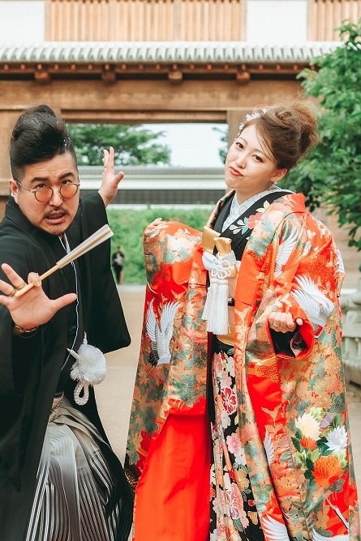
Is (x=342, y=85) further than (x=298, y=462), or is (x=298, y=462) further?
(x=342, y=85)

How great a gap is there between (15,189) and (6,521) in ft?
3.15

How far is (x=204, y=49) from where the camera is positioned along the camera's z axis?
1608 cm

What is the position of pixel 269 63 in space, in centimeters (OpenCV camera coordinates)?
(153, -357, 1573)

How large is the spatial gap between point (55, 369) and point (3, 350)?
0.24 meters

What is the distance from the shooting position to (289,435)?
2682 millimetres

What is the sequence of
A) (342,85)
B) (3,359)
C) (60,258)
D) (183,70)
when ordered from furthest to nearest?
(183,70) → (342,85) → (60,258) → (3,359)

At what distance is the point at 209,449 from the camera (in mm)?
2916

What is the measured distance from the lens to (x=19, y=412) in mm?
2465

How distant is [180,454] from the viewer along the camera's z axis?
285 cm

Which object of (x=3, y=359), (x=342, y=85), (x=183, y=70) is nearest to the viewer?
(x=3, y=359)

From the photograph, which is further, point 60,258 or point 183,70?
point 183,70

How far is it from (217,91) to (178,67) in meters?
0.93

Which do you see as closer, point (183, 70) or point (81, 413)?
point (81, 413)

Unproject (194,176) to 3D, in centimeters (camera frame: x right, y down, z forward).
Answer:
(44, -303, 2926)

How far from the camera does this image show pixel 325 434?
272cm

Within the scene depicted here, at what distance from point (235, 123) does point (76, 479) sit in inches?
558

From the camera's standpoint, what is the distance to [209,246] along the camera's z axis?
2.89 metres

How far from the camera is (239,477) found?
2717mm

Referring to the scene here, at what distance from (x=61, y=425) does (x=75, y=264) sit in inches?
19.7

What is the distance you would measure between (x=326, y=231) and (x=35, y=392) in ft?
3.38

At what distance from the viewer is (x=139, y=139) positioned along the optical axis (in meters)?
32.7

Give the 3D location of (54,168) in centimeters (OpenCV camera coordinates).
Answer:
(-36, -29, 258)
